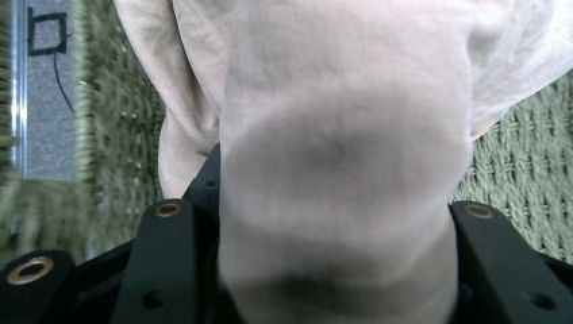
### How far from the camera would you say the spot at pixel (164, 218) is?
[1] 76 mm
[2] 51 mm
1

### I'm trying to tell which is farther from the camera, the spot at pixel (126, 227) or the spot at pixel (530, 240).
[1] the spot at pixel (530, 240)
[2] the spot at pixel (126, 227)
1

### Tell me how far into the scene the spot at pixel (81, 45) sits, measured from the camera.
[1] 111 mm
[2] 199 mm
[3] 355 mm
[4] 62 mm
1

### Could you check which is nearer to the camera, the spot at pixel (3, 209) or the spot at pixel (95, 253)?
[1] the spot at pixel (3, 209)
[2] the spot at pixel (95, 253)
1

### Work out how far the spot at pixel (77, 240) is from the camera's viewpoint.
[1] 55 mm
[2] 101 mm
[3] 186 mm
2

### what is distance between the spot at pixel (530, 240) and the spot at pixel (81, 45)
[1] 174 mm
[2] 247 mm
2

